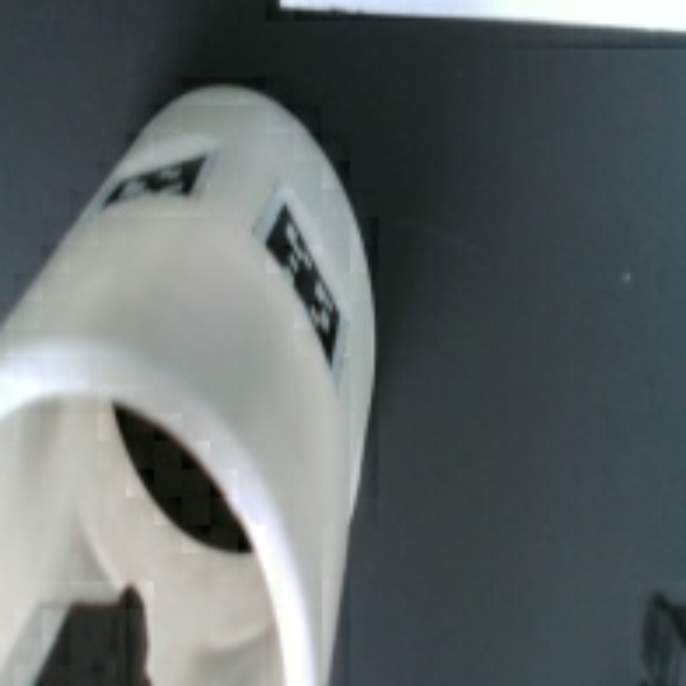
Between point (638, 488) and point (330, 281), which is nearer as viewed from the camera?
point (330, 281)

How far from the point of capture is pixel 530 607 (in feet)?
0.62

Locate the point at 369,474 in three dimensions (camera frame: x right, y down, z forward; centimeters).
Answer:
(0.9, 2.5, 18.3)

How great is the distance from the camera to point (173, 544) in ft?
0.58

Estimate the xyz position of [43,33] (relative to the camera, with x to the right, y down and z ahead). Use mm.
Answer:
(-87, -51, 164)

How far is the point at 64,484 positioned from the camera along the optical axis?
137 mm

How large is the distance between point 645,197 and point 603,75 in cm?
2.6

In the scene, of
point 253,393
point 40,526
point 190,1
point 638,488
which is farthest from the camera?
point 638,488

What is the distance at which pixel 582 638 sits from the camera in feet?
0.63

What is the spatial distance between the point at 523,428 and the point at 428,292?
1.62 inches

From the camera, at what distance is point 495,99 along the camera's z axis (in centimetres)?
16.5

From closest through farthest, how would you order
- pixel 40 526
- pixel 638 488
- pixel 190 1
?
pixel 40 526 < pixel 190 1 < pixel 638 488

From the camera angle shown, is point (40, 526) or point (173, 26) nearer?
point (40, 526)

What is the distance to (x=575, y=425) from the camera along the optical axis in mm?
180

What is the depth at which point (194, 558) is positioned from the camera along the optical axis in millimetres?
176

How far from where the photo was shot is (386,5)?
16.2 cm

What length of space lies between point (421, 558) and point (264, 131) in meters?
0.10

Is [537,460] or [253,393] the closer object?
[253,393]

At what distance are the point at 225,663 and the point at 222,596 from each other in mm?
23

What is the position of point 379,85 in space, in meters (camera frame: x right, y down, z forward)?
(0.011, -0.043, 0.165)

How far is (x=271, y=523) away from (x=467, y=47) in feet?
0.38

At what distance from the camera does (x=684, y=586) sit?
188 mm

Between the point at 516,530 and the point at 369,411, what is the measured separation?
5.7 cm
